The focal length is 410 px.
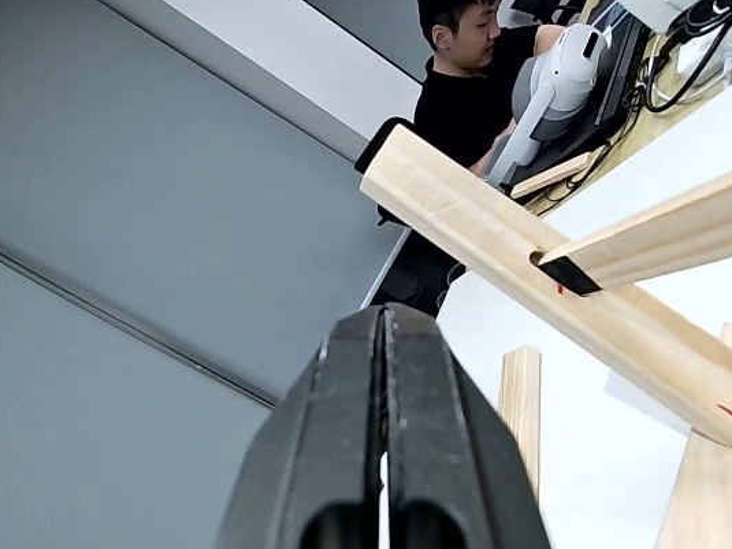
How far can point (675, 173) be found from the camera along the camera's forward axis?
1.216 feet

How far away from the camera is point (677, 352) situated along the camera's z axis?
7.22 inches

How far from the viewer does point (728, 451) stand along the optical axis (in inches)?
7.07

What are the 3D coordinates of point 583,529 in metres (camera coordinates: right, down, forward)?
(0.137, 0.161, 0.251)

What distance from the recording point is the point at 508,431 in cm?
6.4

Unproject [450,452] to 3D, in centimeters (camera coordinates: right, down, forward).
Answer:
(1.2, 2.6, 5.9)

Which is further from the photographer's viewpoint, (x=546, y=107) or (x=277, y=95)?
(x=277, y=95)

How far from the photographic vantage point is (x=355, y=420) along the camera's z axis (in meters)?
0.064

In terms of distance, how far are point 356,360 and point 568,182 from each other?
616 mm

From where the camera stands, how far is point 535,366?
39.3 centimetres

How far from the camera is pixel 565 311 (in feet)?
0.623

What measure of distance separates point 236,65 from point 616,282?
6.385 feet

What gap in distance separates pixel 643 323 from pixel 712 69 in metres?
0.384

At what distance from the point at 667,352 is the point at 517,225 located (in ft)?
0.291

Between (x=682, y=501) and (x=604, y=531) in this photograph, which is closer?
(x=682, y=501)

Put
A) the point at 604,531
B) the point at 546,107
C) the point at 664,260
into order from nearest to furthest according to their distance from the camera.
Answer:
the point at 664,260, the point at 604,531, the point at 546,107

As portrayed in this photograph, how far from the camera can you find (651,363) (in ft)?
0.597

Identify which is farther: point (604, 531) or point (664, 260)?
point (604, 531)

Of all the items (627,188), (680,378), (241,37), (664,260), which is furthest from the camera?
(241,37)

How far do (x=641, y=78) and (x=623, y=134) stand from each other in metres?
0.089

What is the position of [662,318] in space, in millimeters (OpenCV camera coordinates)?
(139, 21, 188)

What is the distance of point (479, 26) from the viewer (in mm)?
1053

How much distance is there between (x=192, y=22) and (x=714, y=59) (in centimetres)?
184.5
